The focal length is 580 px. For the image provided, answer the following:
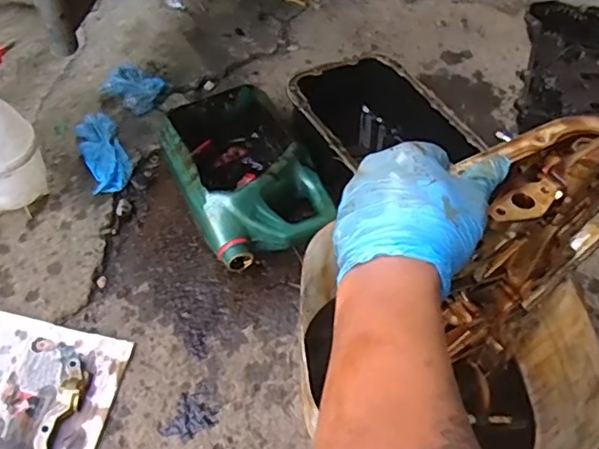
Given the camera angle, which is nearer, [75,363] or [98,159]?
[75,363]

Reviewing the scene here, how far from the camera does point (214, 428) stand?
0.702m

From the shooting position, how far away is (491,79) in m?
1.103

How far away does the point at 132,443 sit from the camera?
690 mm

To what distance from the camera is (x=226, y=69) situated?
44.12 inches

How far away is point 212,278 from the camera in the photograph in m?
0.832

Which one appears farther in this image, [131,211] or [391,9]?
[391,9]

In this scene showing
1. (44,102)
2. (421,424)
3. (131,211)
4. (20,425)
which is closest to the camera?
(421,424)

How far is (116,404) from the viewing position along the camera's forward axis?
71.9 centimetres

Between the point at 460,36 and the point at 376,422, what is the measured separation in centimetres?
112.1

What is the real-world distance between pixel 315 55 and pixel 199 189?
1.652 ft

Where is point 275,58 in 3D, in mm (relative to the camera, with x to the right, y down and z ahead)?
(-49, -330, 1151)

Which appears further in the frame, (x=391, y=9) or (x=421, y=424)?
(x=391, y=9)

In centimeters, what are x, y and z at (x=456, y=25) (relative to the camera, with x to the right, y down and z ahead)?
(32.4, -41.3, 122.2)

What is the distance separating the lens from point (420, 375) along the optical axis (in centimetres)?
24.4

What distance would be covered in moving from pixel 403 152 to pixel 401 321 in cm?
12.6

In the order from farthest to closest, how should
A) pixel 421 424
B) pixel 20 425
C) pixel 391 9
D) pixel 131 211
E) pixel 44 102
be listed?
pixel 391 9, pixel 44 102, pixel 131 211, pixel 20 425, pixel 421 424

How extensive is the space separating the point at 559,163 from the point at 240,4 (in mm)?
957

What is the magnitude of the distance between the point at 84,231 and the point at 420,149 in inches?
25.36

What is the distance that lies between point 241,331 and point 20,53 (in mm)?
730

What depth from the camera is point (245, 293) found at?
81.7cm

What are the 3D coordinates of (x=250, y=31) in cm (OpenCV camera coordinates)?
(-10.0, -39.6, 118.2)

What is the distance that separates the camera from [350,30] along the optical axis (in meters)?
1.211
